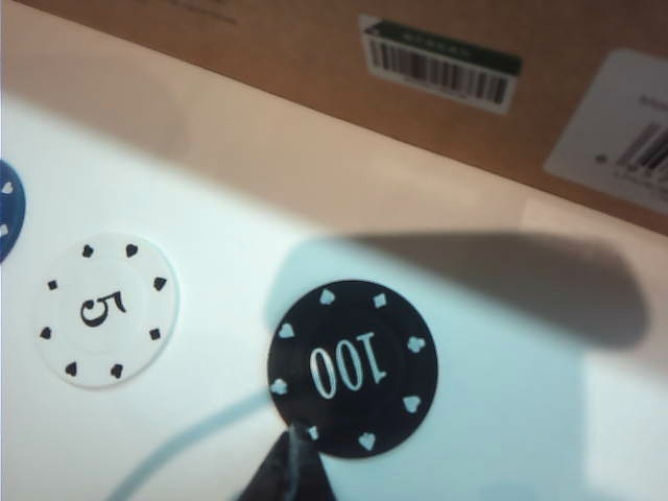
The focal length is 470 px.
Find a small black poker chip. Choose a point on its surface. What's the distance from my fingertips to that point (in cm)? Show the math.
Where the fingertips would meet: at (295, 433), depth ~ 9.6 cm
Small black poker chip: at (353, 364), depth ~ 10.6 cm
Ahead = object depth - fingertip depth = 10.6 - 9.6 = 1.0 cm
Right of the fingertips ~ 1.2 cm
Down from the fingertips ~ -1.1 cm
Total distance = sqrt(ahead**2 + right**2 + down**2) = sqrt(1.0**2 + 1.2**2 + (-1.1)**2) = 1.9 cm
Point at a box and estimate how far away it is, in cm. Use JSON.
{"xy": [544, 94], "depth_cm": 7.6}
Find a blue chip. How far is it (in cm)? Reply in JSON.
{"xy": [13, 195], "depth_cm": 13.1}
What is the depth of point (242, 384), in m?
0.110
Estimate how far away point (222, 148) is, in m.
0.125
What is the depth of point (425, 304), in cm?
10.7
